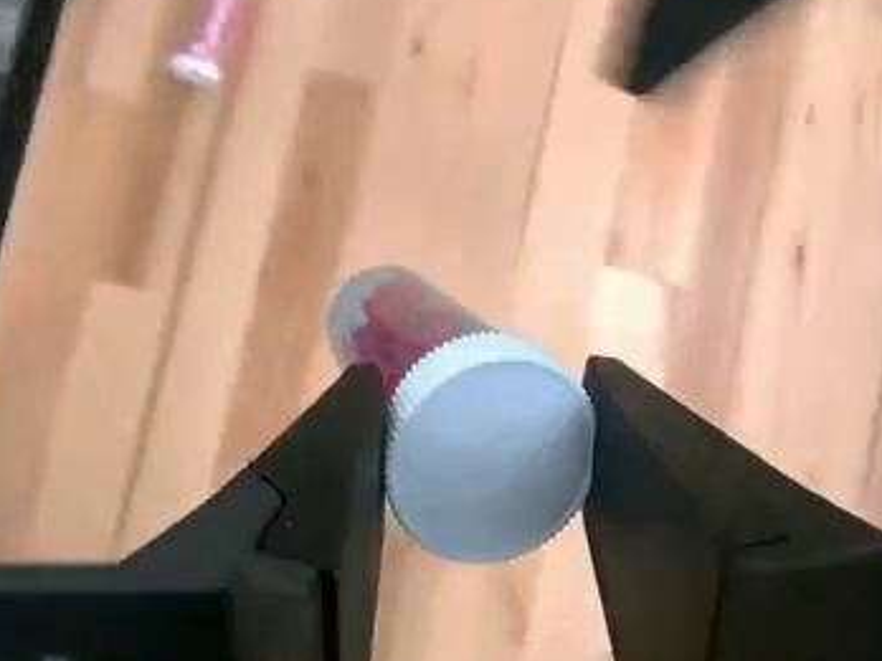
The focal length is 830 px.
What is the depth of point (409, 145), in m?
0.45
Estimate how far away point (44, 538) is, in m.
0.43
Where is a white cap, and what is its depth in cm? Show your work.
Pixel: (490, 446)
Edge pixels: (482, 562), (498, 332)
Size in the image = √((498 - 482)² + (562 - 332)²) = 231 px
Physical size ≈ 2.7 cm
Distance = focal length · physical size / size in the image = 830 · 2.7 / 231 = 9.7 cm
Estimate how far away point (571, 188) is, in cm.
44.1
